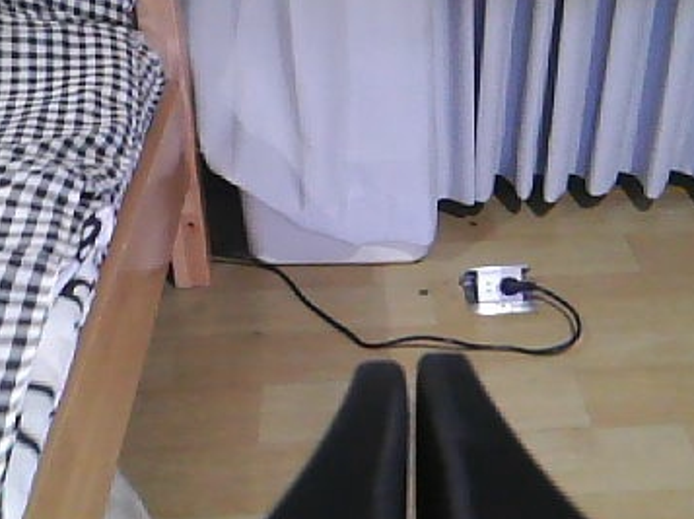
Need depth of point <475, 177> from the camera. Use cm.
Maybe 186.3 cm.
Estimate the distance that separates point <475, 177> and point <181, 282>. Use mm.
Estimated: 590 mm.
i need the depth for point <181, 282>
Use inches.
Depth: 68.8 in.
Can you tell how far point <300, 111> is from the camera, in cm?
157.4 cm, roughly.
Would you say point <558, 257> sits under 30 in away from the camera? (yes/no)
no
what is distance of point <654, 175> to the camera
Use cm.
I'd say 187.8 cm.
